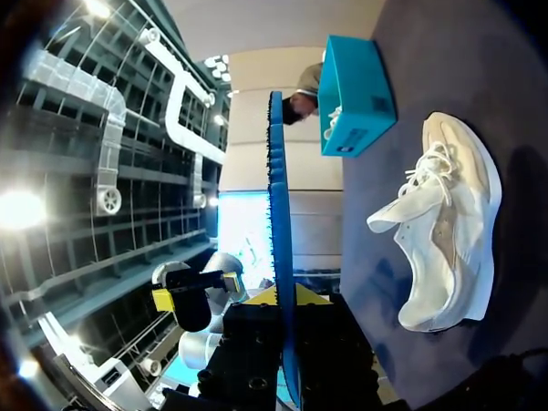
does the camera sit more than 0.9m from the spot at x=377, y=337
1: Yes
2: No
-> 2
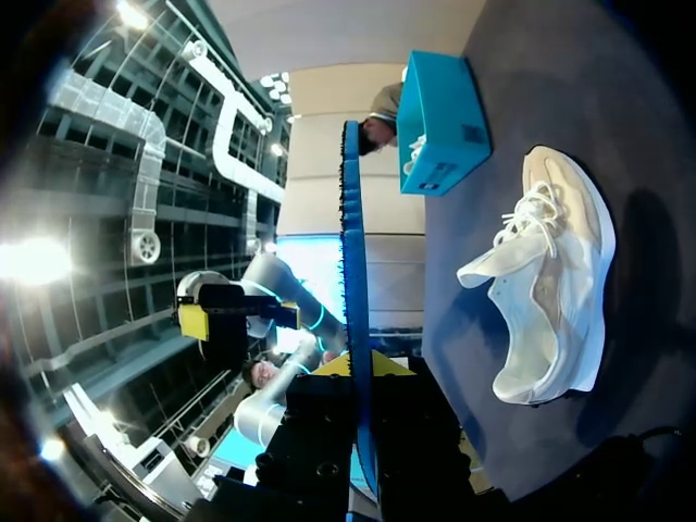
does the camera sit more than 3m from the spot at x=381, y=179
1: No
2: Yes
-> 1
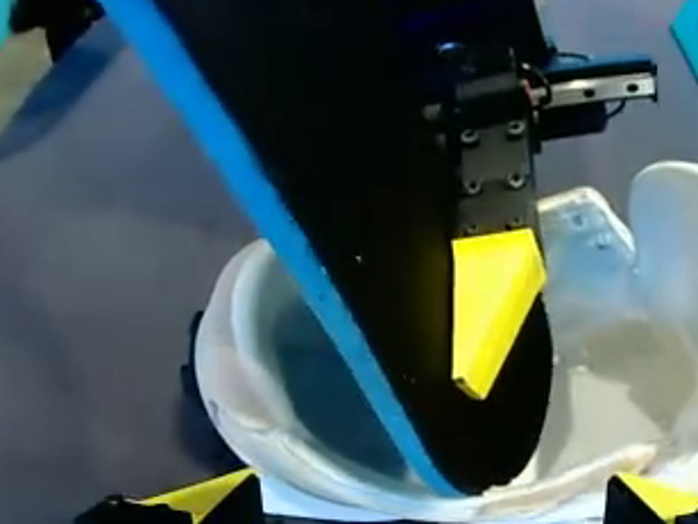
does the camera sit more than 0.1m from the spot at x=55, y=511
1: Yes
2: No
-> 1
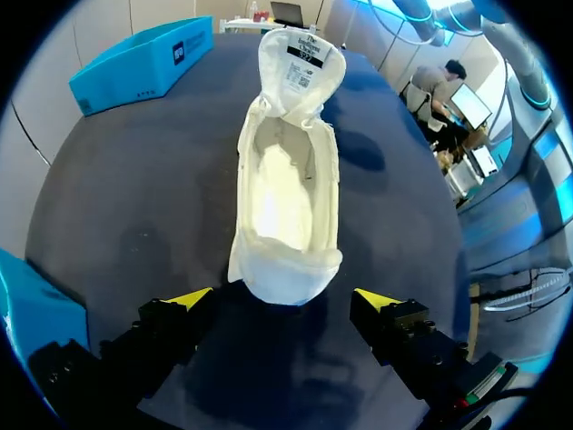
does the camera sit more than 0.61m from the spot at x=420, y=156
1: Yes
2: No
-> 2
